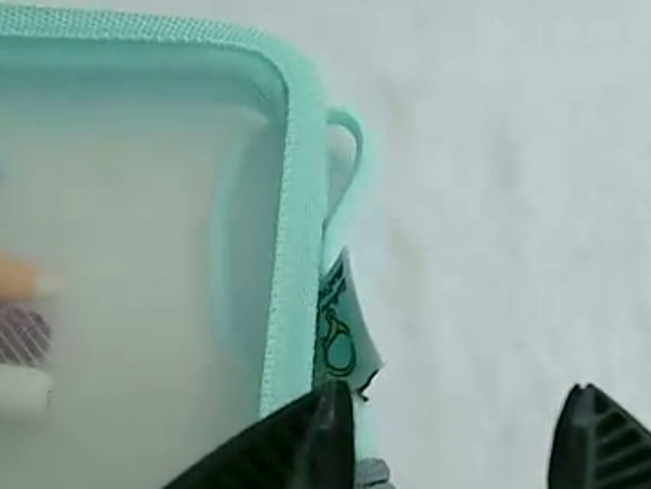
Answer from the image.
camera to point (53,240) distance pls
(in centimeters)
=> 20.9 centimeters.
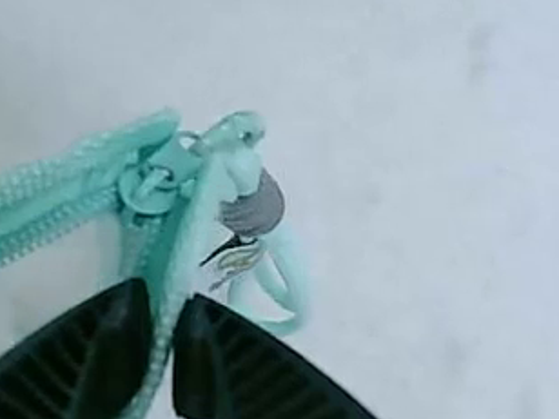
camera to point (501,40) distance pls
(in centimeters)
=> 33.8 centimeters.
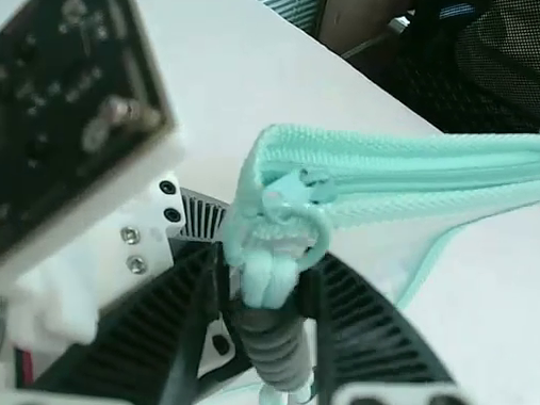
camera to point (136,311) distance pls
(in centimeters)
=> 10.0 centimeters.
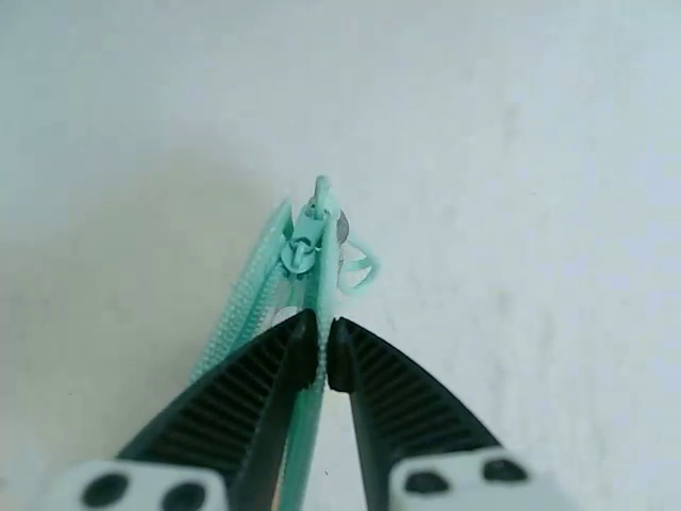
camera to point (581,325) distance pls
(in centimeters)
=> 31.5 centimeters.
